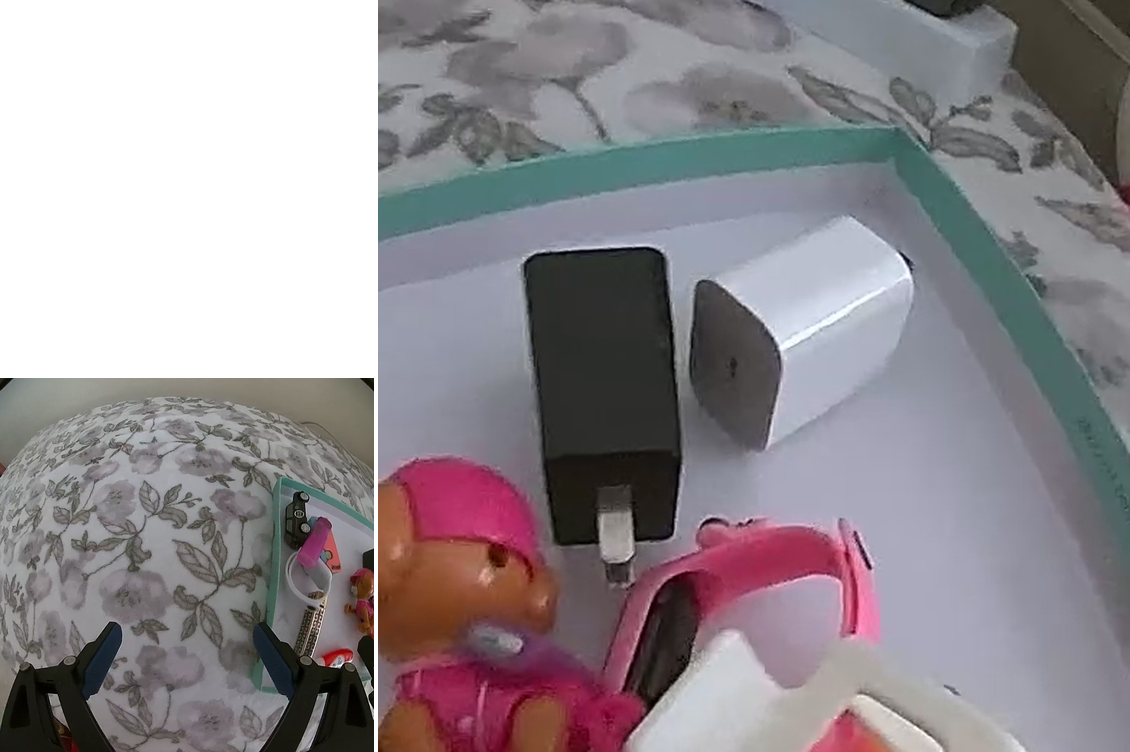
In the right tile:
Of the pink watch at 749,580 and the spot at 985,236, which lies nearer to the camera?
The pink watch at 749,580
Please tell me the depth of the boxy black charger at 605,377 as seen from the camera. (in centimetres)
16.8 centimetres
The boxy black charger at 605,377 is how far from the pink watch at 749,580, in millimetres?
48 millimetres
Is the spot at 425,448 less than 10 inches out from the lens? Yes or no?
Yes
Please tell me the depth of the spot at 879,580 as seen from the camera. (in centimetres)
19.3 centimetres
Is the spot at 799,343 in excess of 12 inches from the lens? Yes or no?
No
